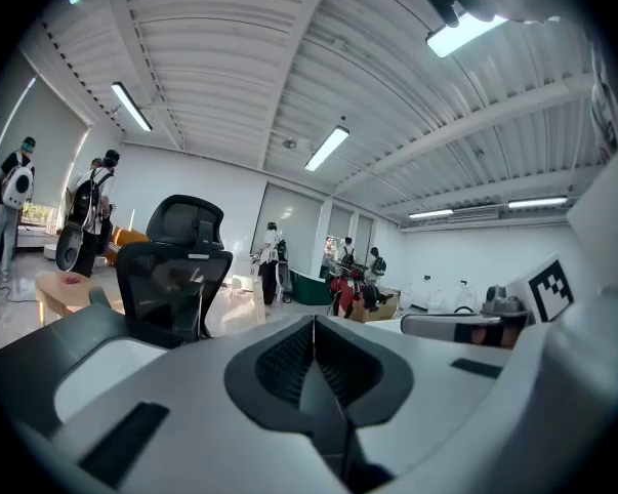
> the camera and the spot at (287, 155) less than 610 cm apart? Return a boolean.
true
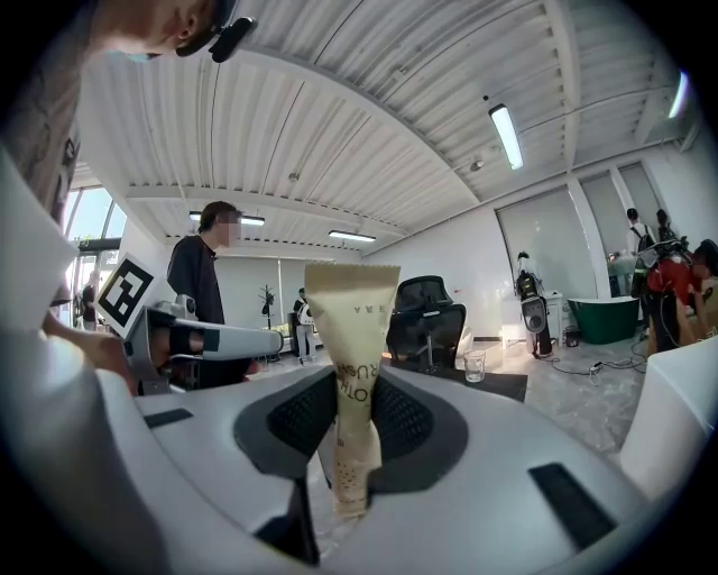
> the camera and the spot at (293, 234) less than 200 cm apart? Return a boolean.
false
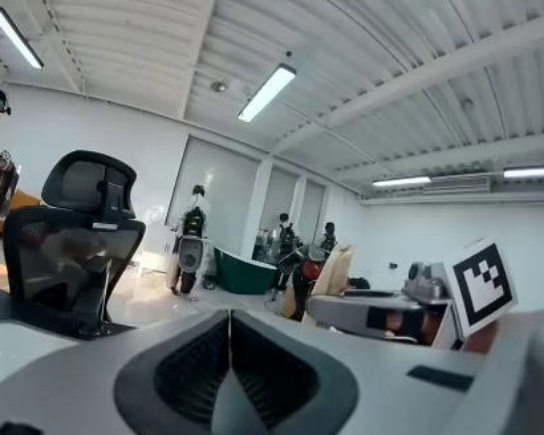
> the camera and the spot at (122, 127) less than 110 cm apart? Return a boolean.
false
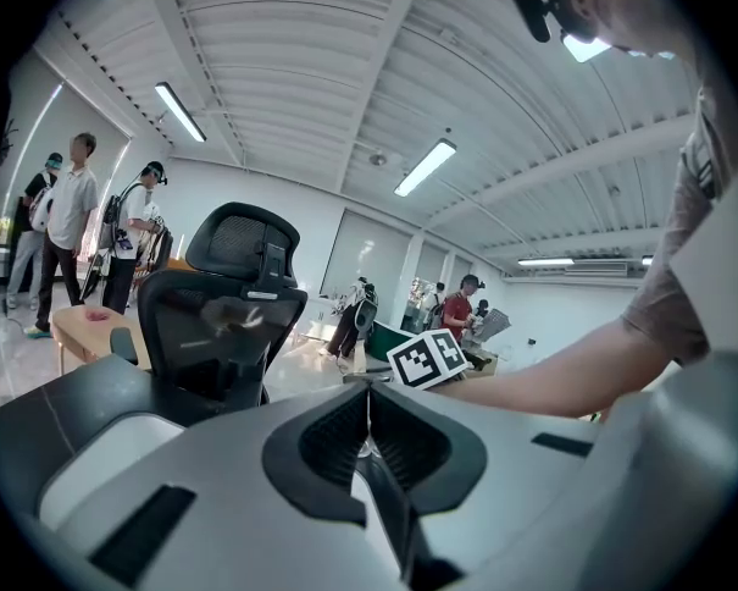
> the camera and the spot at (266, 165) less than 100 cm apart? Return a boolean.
false
